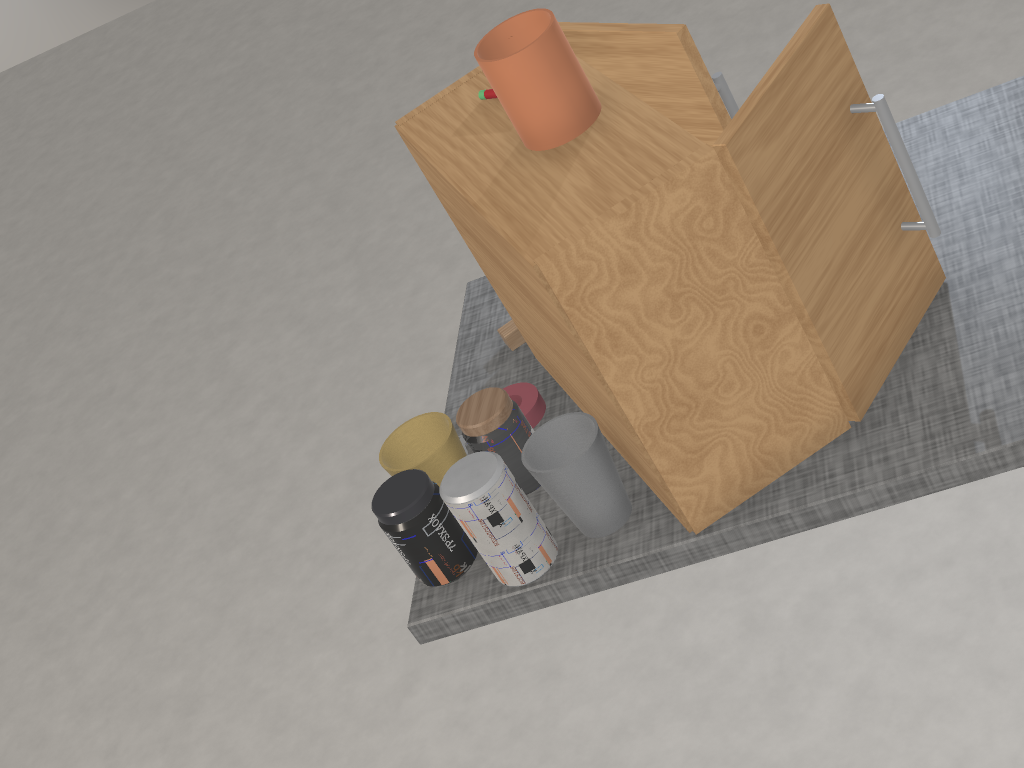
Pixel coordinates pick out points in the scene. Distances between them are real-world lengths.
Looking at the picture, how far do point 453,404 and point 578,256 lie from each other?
1.772 feet

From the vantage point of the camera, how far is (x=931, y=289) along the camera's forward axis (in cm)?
166.1

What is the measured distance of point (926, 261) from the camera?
165.1cm

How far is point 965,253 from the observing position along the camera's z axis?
1699mm

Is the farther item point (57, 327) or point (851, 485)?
point (57, 327)

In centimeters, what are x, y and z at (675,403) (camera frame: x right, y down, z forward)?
(14.1, 1.7, 150.8)

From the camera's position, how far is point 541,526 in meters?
1.62

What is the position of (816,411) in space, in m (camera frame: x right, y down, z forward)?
(0.273, 0.025, 1.564)

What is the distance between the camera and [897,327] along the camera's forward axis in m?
1.62

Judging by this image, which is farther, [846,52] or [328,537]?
[328,537]

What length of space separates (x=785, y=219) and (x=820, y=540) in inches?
51.92

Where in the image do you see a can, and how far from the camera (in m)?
(498, 518), 1.584 m

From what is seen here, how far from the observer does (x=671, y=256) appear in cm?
144.5

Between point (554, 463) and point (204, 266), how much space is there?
3.05 meters

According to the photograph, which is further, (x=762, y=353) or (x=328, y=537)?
(x=328, y=537)

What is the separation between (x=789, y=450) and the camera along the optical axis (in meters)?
1.57

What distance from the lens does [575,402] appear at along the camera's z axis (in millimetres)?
1813

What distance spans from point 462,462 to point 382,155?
3029 mm

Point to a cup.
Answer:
(581, 479)
